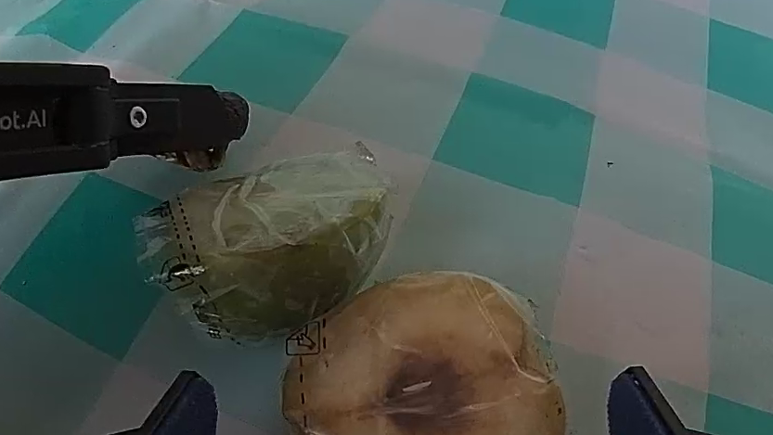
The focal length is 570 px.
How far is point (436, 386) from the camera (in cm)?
11.9
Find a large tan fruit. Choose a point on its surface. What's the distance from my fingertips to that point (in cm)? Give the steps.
Where the fingertips would meet: at (419, 385), depth ≈ 12.9 cm
Large tan fruit: at (423, 415), depth ≈ 11.6 cm
Forward = object depth − fingertip depth = 11.6 − 12.9 = -1.3 cm
Right of the fingertips ≈ 0.1 cm
Down from the fingertips ≈ 0.3 cm
Straight-line distance = √(forward² + right² + down²) = √((-1.3)² + 0.1² + 0.3²) = 1.3 cm
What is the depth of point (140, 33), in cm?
23.4
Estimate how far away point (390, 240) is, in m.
0.181
